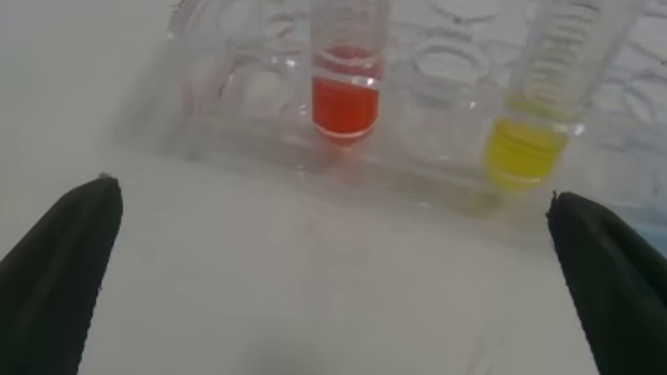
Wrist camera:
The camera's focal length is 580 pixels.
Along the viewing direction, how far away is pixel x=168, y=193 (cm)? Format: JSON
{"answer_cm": 25.5}
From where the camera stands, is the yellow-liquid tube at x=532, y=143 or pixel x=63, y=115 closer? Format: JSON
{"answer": "yellow-liquid tube at x=532, y=143"}
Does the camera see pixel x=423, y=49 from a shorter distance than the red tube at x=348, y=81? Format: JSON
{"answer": false}
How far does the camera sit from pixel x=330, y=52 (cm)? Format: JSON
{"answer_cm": 22.5}
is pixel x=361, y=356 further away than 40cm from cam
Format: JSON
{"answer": false}
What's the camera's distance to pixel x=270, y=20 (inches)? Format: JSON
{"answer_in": 13.2}
